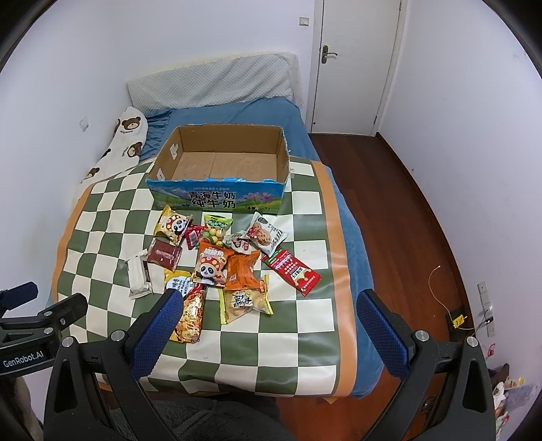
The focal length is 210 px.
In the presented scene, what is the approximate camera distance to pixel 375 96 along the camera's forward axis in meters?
1.728

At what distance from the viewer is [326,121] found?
6.699 feet

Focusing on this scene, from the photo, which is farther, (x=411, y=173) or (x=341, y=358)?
(x=411, y=173)

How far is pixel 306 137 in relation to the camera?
4.256 ft

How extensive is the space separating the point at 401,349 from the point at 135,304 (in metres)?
0.569

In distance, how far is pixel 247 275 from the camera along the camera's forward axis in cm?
45.6

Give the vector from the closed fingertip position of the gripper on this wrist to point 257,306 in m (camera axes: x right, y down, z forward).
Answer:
(-0.030, 0.123, 0.299)

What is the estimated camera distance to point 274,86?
1.573m

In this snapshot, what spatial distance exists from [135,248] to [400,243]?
1.667m

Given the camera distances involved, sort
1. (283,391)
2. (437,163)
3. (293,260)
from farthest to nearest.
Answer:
(437,163)
(293,260)
(283,391)

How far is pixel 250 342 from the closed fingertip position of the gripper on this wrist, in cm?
35.1

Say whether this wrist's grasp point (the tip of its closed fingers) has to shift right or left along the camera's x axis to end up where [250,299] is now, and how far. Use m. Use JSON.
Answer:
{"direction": "left", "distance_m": 0.045}

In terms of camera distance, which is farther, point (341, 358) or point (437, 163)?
point (437, 163)

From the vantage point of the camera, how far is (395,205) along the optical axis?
1612 millimetres

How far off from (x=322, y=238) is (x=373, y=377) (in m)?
0.393

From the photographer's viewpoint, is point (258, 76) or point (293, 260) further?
point (258, 76)

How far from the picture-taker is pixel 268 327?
0.429m

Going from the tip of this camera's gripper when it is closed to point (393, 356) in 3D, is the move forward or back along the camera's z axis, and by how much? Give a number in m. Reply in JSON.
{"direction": "back", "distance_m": 0.059}

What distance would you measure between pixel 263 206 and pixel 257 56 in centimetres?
165.0

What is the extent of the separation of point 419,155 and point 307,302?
6.422ft

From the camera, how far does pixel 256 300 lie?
43.3 centimetres

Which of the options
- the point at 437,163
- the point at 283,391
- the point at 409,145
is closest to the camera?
the point at 283,391

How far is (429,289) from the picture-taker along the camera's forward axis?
1.196m

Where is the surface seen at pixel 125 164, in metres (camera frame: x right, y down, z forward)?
(-1.021, -0.475, 1.151)

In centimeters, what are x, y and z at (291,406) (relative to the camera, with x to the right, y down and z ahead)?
(12.0, 99.1, 87.1)

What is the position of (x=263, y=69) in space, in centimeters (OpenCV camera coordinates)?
(-6.7, -143.1, 143.2)

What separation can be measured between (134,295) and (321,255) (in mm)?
500
